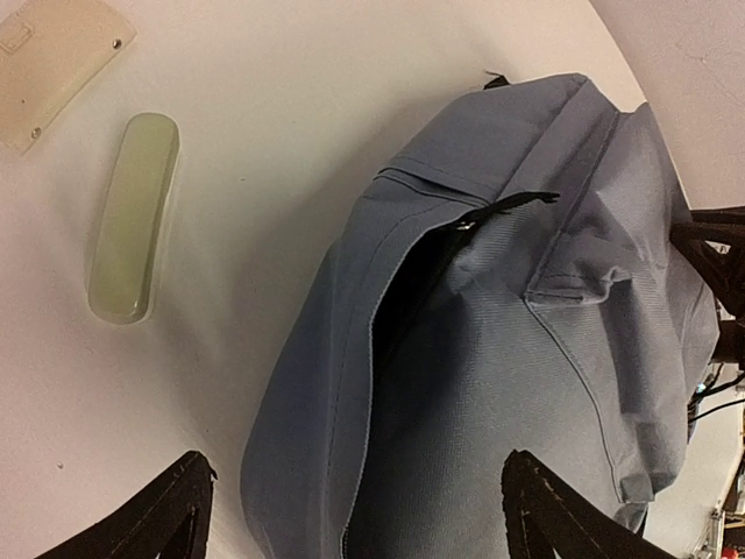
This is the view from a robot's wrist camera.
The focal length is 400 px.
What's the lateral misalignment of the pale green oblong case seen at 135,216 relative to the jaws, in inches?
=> For the pale green oblong case seen at 135,216: 4.1 in left.
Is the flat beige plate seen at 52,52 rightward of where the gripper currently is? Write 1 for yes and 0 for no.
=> 0
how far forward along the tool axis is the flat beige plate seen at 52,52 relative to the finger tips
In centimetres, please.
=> 13.5 cm or so.
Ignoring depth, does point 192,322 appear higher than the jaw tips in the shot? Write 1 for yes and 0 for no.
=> 1.
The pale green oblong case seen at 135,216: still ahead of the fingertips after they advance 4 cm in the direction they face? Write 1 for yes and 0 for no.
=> 1
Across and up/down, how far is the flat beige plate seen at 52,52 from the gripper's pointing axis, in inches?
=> The alignment correction needed for the flat beige plate seen at 52,52 in gripper coordinates is 7.2 in left and 5.3 in up.
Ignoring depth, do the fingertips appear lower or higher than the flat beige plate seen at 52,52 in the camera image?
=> In the camera image, the fingertips appear lower than the flat beige plate seen at 52,52.
